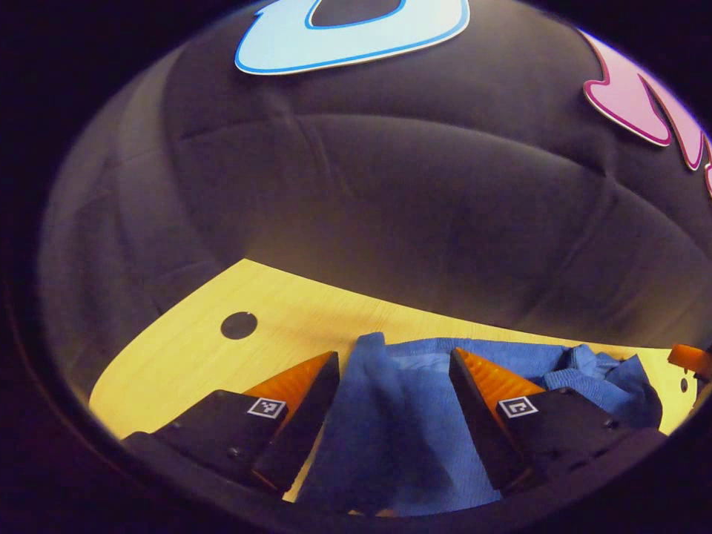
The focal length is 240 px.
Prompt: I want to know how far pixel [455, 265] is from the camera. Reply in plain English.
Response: Looks like 0.226 metres.

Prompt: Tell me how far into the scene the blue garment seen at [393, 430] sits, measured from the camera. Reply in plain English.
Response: 0.159 metres.

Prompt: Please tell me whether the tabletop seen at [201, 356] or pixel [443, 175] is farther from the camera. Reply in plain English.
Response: The tabletop seen at [201, 356].

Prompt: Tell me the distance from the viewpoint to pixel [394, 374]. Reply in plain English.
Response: Depth: 0.211 metres.

